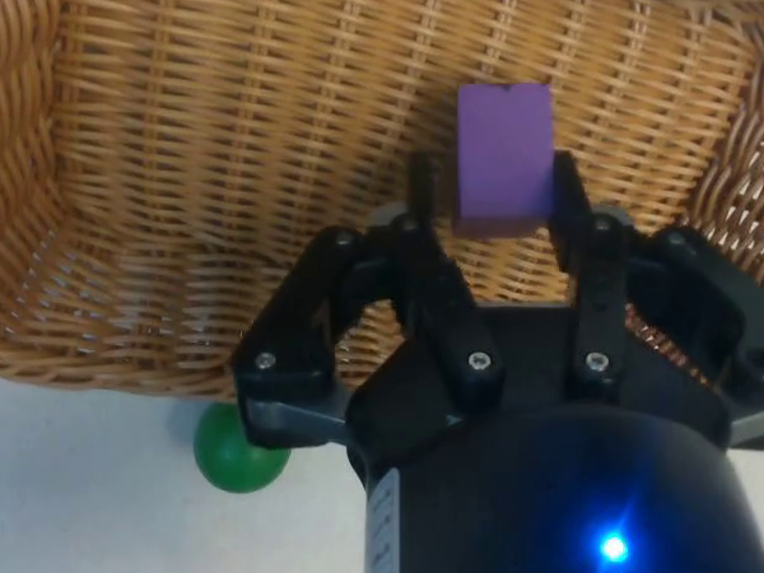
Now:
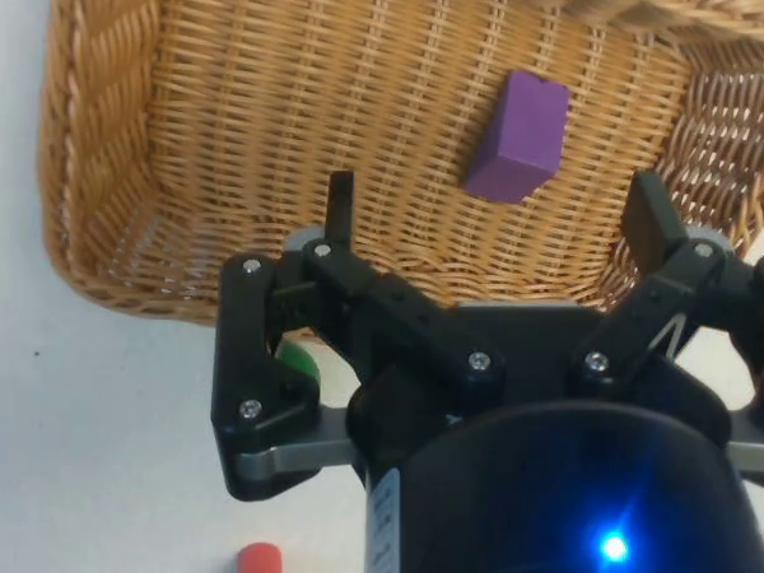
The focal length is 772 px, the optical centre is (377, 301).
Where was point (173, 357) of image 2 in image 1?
[110, 411]
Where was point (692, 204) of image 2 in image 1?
[754, 224]
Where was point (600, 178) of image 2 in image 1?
[637, 190]
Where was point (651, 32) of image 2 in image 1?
[709, 7]
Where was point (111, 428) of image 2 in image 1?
[39, 493]
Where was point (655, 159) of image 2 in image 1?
[705, 166]
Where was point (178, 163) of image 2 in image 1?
[97, 182]
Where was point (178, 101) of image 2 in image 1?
[92, 103]
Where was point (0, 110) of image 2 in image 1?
out of view
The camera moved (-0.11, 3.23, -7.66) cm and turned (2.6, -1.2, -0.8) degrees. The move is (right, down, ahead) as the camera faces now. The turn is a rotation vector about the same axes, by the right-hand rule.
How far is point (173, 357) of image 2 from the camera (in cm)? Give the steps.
Same point in image 1: (110, 411)
Lens distortion: small
Corrected for the turn = (110, 411) rotated by (-2.6, 1.2, 0.8) degrees = (124, 442)
Disparity in y = 442 - 357 = 85 px
Pixels from centre = 442 - 301 = 141 px
Depth = (focal length × move down - pixels from centre × move ahead) / disparity = (772 × 3.23 - 141 × (-7.66)) / 85 = (2493.56 - (-1080.06)) / 85 = 3573.62 / 85 = 42.0 cm
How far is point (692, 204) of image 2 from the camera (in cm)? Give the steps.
Same point in image 1: (754, 224)
Lens distortion: small
Corrected for the turn = (754, 224) rotated by (-2.6, 1.2, 0.8) degrees = (774, 264)
Disparity in x = 774 - 692 = 82 px
Pixels from centre = 774 - 377 = 397 px
Depth = (focal length × move right - pixels from centre × move ahead) / disparity = (772 × (-0.11) - 397 × (-7.66)) / 82 = (-84.92 - (-3041.02)) / 82 = 2956.1 / 82 = 36.0 cm
